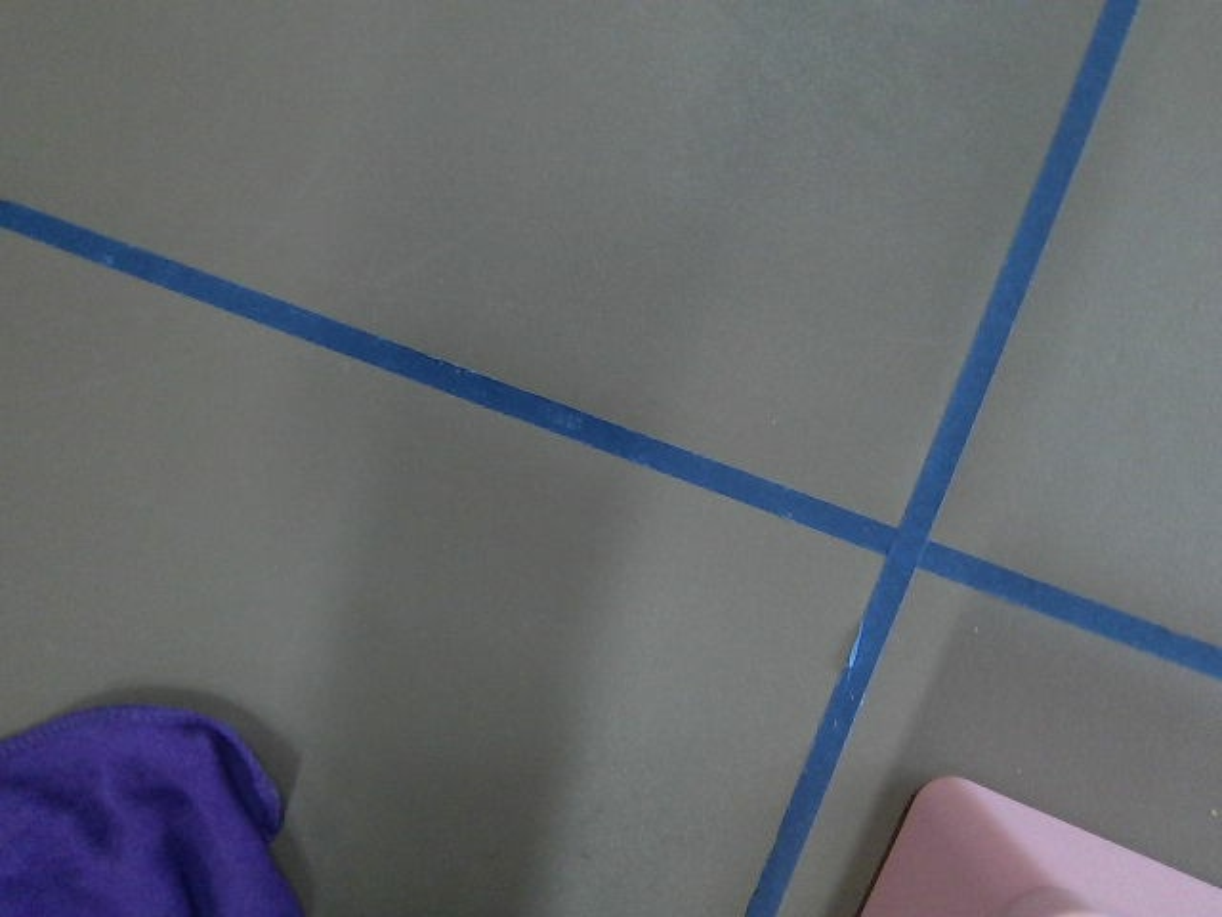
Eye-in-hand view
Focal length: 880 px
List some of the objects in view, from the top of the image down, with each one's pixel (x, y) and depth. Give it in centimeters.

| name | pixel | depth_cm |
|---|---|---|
| purple cloth | [105, 810] | 30.5 |
| pink plastic object | [963, 849] | 24.6 |

